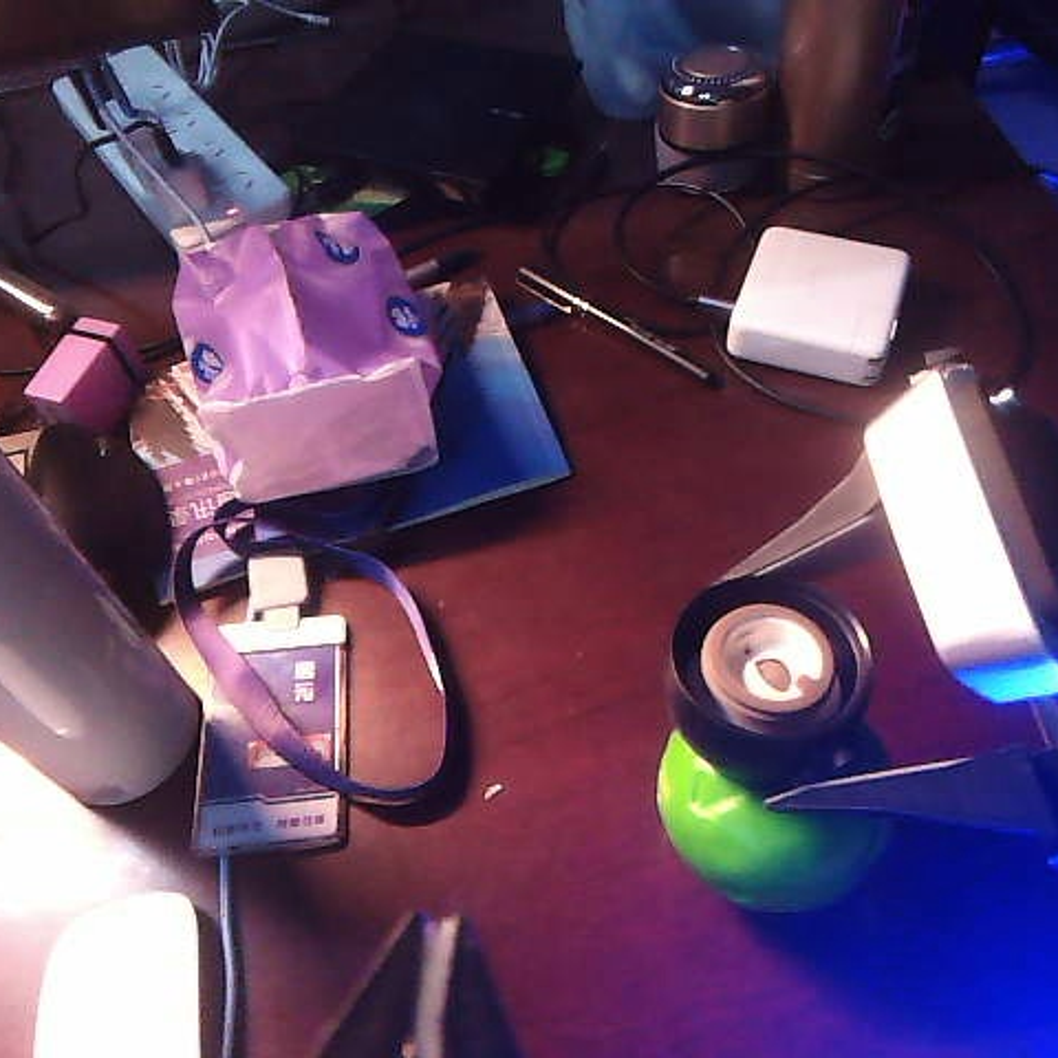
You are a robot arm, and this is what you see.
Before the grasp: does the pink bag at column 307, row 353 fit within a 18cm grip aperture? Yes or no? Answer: yes
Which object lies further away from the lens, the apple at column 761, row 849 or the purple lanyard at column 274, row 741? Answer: purple lanyard
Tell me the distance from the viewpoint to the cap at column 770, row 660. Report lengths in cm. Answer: 32.0
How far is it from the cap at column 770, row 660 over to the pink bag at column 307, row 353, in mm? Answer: 239
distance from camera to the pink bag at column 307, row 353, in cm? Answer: 43.4
